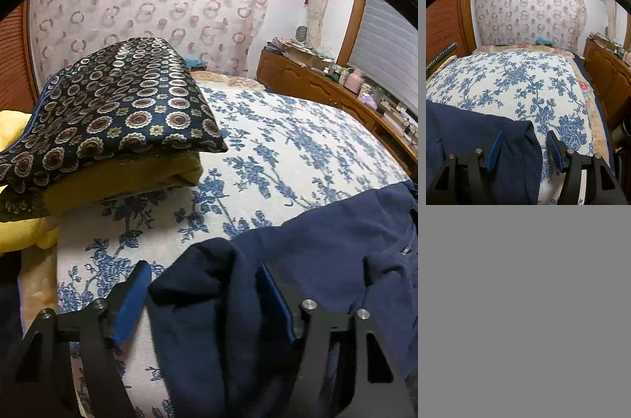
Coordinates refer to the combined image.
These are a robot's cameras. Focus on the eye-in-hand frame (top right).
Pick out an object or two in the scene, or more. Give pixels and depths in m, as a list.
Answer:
- floral bed (509,75): 0.217 m
- navy shirt (467,126): 0.115 m

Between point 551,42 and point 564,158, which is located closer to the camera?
point 564,158

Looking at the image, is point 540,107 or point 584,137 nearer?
point 584,137

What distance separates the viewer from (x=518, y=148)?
103 mm

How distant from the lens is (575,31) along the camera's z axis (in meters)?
1.33

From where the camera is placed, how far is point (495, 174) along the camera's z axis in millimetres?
76

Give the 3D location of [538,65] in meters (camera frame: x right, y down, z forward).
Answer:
(0.027, -0.101, 0.250)

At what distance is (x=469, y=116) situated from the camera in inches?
5.03

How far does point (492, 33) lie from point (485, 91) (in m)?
2.16

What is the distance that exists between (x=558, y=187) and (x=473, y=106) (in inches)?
7.17

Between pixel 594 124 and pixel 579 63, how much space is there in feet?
2.65

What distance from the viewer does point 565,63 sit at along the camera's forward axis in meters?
0.27

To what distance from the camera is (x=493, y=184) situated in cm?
6.8

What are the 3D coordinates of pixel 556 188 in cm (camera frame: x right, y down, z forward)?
(3.5, 10.0, 7.8)

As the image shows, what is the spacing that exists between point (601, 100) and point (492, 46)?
1699mm

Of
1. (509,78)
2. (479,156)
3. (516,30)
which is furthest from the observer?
(516,30)

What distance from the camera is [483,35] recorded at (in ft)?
5.46

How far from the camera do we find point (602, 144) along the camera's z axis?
310mm
